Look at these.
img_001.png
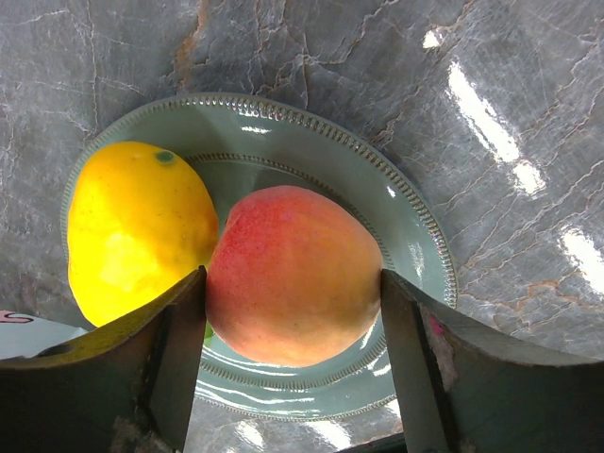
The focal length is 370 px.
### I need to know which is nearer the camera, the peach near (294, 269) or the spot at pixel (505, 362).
The spot at pixel (505, 362)

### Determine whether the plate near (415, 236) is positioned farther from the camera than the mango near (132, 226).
Yes

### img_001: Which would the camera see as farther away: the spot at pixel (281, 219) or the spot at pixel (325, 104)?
The spot at pixel (325, 104)

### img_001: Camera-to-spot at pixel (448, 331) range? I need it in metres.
Roughly 0.086 metres

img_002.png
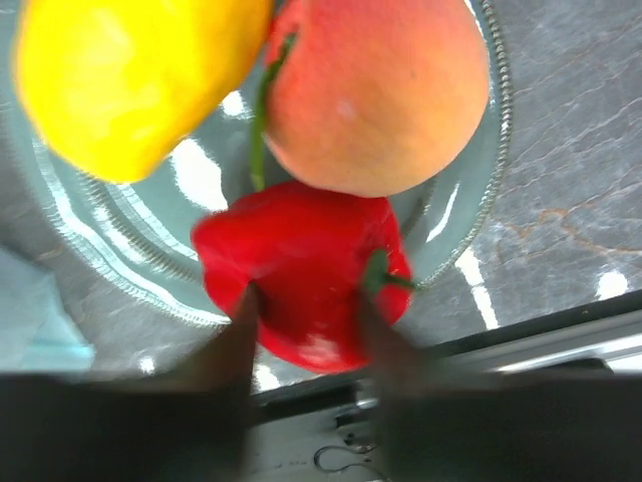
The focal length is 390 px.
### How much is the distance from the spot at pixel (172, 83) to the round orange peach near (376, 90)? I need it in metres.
Roughly 0.062 metres

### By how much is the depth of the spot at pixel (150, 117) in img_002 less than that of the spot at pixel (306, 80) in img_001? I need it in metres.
0.031 metres

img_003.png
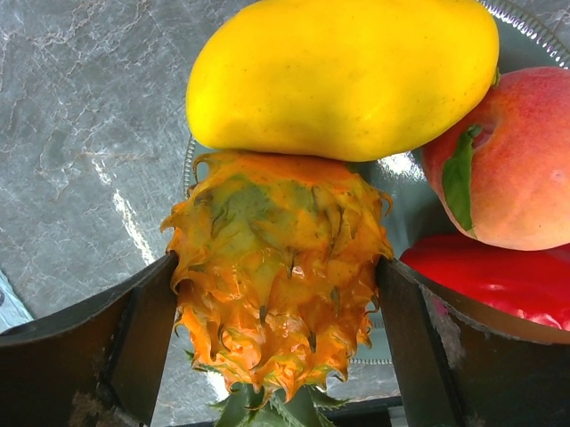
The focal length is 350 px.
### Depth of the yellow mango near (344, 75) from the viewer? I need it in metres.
Roughly 0.114 metres

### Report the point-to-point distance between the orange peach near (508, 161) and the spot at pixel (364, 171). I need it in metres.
Roughly 0.085 metres

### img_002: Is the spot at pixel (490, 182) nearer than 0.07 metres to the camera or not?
No

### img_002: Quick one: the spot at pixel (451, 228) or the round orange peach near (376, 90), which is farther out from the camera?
The spot at pixel (451, 228)

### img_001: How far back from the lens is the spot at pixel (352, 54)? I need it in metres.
Roughly 0.150 metres

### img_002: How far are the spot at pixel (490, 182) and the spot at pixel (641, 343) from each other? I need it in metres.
Roughly 0.182 metres

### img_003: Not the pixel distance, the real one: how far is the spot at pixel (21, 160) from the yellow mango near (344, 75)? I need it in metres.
Roughly 0.222 metres

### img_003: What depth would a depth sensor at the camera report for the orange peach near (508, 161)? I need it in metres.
Roughly 0.118 metres

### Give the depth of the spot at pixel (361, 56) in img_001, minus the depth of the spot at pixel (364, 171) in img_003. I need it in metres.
-0.047 metres

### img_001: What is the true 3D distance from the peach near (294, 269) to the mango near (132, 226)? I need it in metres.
Roughly 0.062 metres

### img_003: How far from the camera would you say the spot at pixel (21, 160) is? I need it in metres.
Roughly 0.226 metres

